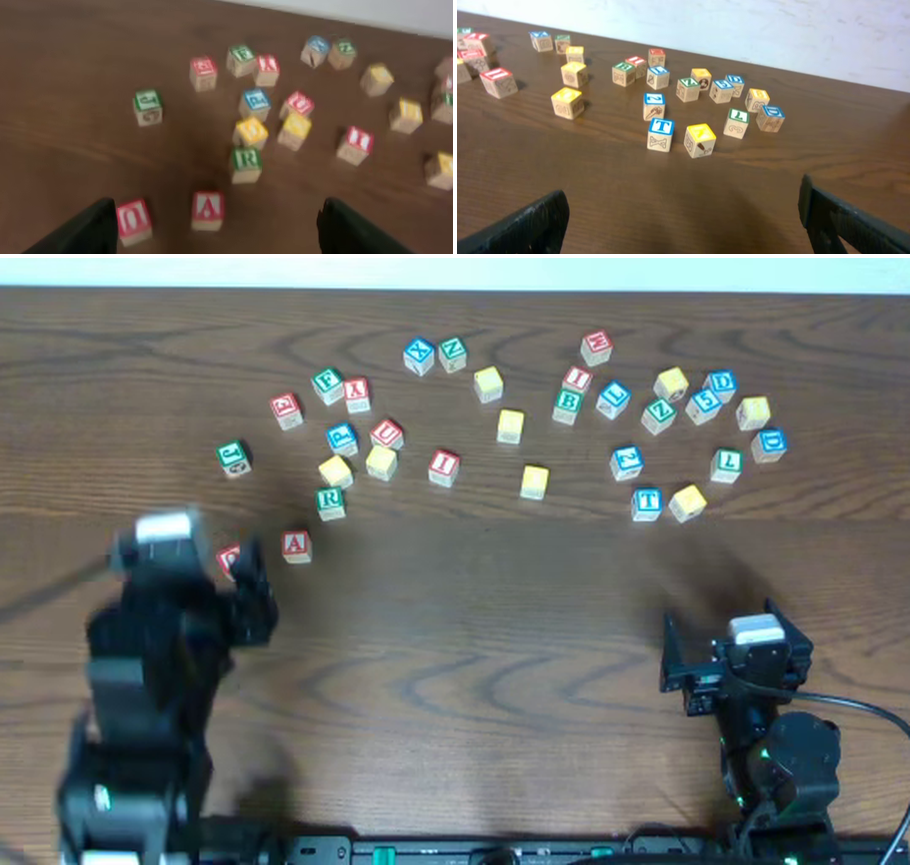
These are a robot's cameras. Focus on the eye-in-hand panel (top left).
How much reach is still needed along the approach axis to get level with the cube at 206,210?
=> Something like 0.168 m.
